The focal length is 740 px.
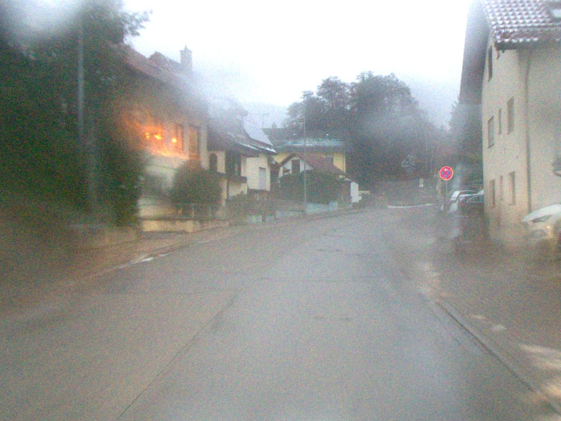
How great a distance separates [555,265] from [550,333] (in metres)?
6.95

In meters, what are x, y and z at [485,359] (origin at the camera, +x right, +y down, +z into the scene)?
(2.11, 1.46, 7.50)

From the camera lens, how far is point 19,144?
19.5 metres

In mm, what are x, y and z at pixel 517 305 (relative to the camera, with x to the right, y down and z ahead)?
(3501, 1345, 10767)

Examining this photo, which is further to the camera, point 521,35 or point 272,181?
point 272,181

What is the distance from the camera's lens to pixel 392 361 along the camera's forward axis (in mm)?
7250

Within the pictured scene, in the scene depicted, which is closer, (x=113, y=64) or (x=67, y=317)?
(x=67, y=317)

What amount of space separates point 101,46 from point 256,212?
20.9 metres

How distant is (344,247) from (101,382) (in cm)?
1786

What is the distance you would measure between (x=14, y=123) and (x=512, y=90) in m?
16.8

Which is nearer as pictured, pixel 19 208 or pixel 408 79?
pixel 19 208

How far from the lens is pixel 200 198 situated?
3299 centimetres

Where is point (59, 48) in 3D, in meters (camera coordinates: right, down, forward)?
(-6.10, -4.24, 20.53)

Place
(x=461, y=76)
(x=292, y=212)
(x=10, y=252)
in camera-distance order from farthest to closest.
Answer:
(x=292, y=212) > (x=461, y=76) > (x=10, y=252)

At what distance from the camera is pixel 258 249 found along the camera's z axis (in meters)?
22.0

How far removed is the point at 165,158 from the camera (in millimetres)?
34345

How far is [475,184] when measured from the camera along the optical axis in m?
33.4

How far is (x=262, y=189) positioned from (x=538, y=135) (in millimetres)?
27646

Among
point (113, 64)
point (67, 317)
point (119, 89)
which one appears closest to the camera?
point (67, 317)

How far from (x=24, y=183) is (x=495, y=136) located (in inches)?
753

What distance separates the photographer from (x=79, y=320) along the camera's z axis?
9.56 meters

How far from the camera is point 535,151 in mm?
24481

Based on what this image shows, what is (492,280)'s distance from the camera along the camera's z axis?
1375 centimetres
